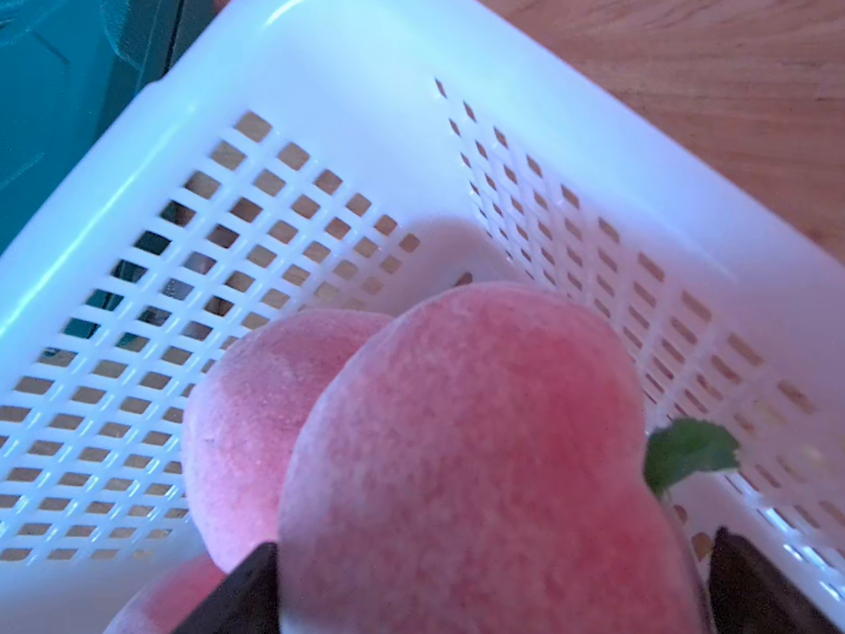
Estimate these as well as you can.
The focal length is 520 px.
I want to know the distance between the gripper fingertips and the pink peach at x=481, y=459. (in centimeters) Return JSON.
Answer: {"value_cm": 3.7}
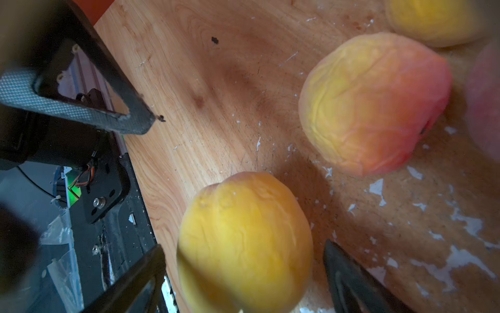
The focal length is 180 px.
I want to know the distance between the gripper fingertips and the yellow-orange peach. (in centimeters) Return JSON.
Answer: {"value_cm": 2.3}
